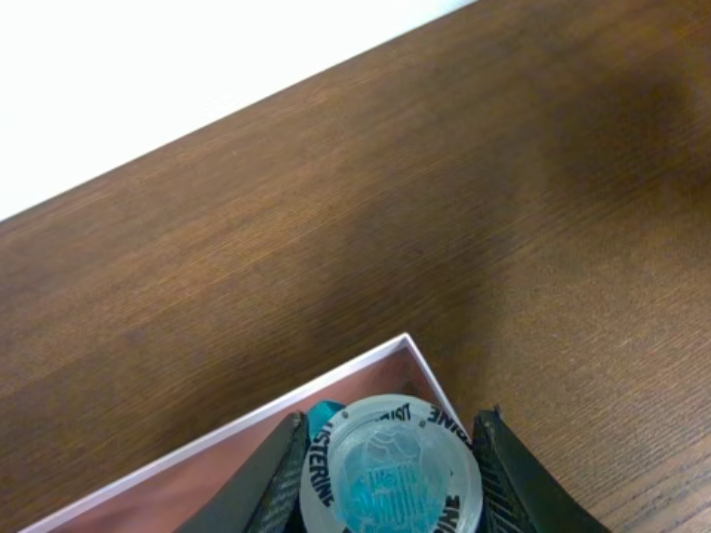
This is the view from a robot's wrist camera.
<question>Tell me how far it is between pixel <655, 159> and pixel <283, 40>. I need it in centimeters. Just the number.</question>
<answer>30.8</answer>
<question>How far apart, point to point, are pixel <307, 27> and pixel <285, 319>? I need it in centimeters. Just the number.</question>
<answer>24.3</answer>
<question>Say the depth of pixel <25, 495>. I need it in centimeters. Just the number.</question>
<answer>30.1</answer>
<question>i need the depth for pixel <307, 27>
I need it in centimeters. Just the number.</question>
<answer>39.9</answer>
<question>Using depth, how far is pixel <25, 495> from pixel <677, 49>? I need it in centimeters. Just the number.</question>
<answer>58.4</answer>
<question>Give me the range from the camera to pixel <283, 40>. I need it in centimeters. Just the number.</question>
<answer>39.8</answer>
